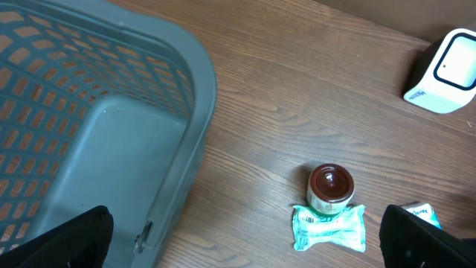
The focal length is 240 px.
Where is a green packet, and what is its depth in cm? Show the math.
Location: (339, 229)
Edges: (293, 228), (364, 228)
Apparent size = 364 - 293 = 71 px
True size ≈ 11.9 cm
Depth = focal length · true size / apparent size = 240 · 11.9 / 71 = 40.2 cm
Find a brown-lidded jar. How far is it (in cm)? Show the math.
Location: (331, 181)
Edges: (315, 209), (343, 167)
Apparent size = √((343 - 315)² + (209 - 167)²) = 50 px
True size ≈ 8.2 cm
Depth = focal length · true size / apparent size = 240 · 8.2 / 50 = 39.4 cm
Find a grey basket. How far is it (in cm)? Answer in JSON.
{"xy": [108, 85], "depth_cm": 41.8}
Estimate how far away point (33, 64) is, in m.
0.317
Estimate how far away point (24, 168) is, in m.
0.357
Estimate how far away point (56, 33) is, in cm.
26.9
